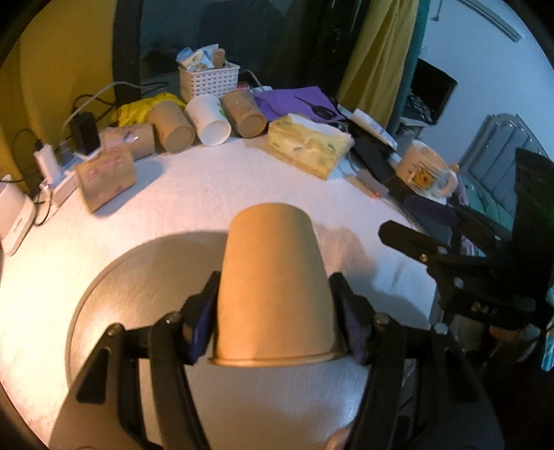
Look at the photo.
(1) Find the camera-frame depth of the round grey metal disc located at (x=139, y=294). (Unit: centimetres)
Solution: 16.7
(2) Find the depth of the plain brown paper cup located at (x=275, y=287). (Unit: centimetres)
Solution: 8.4
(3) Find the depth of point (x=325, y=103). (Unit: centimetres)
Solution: 44.5
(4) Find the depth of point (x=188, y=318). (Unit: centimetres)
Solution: 7.4
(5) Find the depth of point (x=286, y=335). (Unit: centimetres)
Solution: 7.0
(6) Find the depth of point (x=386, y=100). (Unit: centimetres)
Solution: 79.8
